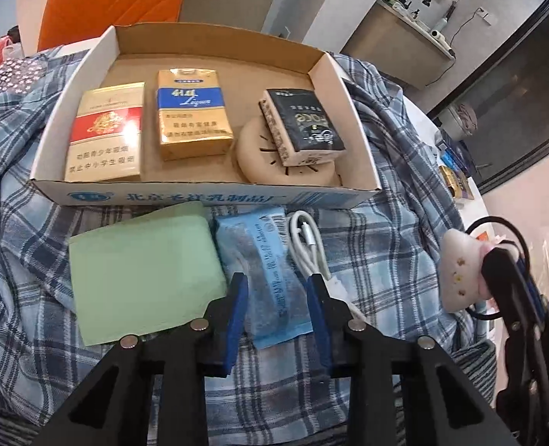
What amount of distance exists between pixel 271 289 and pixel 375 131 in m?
0.214

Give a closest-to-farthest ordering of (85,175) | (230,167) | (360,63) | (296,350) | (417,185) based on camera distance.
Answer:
1. (85,175)
2. (296,350)
3. (230,167)
4. (417,185)
5. (360,63)

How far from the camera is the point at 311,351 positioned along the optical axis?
0.475 ft

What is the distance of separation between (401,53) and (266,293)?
1527 millimetres

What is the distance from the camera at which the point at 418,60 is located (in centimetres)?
102.3

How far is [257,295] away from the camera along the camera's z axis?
122mm

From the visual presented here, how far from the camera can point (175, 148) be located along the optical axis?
0.143 m

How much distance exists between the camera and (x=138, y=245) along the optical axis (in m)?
0.120

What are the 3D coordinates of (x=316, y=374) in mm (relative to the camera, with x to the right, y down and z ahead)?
(29, 106, 139)

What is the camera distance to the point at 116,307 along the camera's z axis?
0.103 meters

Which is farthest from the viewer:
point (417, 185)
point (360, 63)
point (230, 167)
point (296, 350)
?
point (360, 63)

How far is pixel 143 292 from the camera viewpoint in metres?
0.110

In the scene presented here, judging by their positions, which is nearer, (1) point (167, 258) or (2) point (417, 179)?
(1) point (167, 258)

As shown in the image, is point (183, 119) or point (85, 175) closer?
point (85, 175)

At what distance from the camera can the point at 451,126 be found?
1599 millimetres

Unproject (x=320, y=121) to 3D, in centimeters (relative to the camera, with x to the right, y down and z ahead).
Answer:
(3.4, -7.5, 16.3)

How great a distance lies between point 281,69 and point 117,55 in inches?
7.34

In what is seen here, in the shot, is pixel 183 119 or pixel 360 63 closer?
pixel 183 119

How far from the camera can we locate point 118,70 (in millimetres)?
159

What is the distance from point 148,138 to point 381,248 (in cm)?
21.1

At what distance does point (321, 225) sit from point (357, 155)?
0.225 ft

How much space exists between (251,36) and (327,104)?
109mm

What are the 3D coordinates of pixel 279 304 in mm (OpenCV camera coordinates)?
(3, 43, 119)
